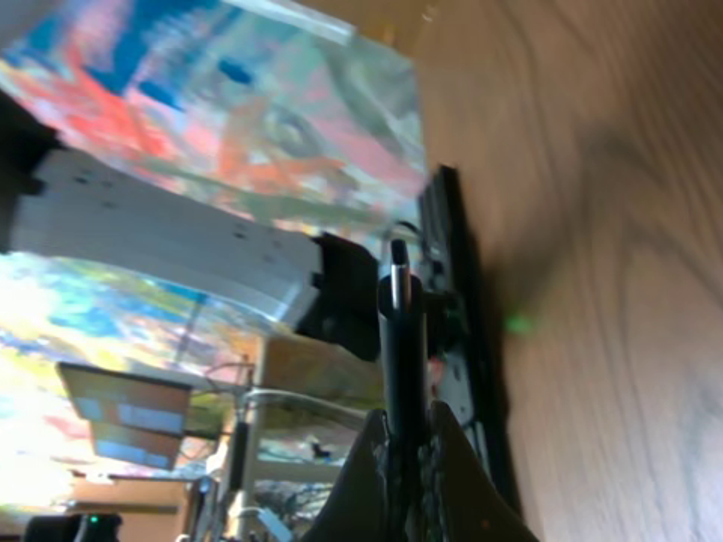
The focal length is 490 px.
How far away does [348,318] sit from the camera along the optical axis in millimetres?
392

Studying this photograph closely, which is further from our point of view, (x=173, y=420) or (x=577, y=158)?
(x=173, y=420)

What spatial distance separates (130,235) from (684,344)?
33.8 centimetres

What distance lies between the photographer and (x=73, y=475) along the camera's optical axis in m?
3.054

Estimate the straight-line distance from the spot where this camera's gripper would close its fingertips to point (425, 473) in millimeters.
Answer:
23

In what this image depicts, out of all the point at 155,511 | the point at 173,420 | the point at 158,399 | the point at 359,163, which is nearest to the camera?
the point at 359,163

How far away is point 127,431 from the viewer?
6.272 feet

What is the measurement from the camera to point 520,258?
407 millimetres

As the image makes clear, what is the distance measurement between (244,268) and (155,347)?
5.184 ft

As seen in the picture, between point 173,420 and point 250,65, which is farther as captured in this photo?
point 173,420

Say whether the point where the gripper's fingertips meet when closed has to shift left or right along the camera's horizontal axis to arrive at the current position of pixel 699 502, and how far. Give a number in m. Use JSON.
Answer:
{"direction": "right", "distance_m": 0.159}

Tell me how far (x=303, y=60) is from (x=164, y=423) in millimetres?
1472

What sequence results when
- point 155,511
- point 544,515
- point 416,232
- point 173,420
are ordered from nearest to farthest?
point 544,515
point 416,232
point 173,420
point 155,511

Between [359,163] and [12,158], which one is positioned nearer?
[12,158]

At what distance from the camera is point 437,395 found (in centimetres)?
43.2

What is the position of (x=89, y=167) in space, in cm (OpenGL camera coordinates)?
(-17.6, 6.7, -32.9)

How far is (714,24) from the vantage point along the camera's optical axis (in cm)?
27.0

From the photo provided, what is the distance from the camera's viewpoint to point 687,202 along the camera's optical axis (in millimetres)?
266

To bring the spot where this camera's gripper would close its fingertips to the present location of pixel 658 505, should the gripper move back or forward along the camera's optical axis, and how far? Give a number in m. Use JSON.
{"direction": "forward", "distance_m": 0.151}

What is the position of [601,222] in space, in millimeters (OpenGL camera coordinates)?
(166, 34, -326)

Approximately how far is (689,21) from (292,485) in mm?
1638

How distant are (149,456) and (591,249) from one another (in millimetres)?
2292

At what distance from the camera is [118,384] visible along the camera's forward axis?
156.5 centimetres

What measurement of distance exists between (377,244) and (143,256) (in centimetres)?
94.0

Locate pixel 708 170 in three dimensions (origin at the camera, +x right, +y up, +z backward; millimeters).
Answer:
(193, 56, -256)

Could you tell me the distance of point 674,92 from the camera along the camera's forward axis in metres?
0.288

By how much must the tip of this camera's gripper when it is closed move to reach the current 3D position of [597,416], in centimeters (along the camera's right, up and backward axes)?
(14.2, -5.7, -20.2)
